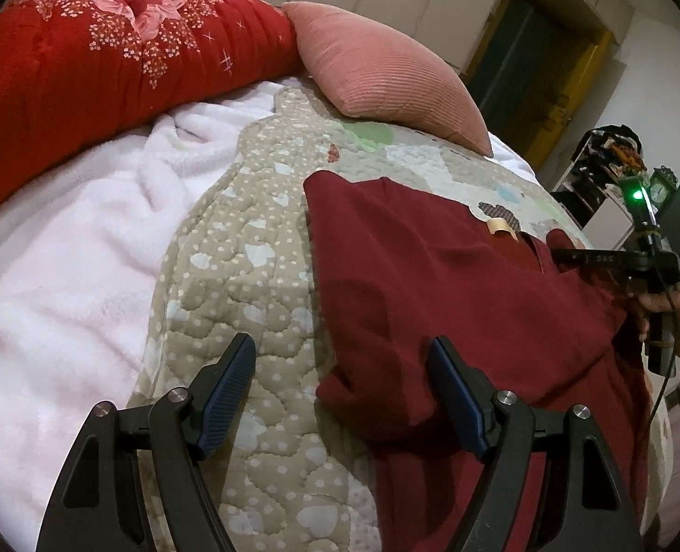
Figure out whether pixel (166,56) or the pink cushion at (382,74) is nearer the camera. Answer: Pixel (166,56).
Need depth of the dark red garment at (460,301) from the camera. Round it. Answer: 16 cm.
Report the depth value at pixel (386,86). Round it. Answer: 31 cm.
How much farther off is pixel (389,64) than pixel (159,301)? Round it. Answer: 20 cm.
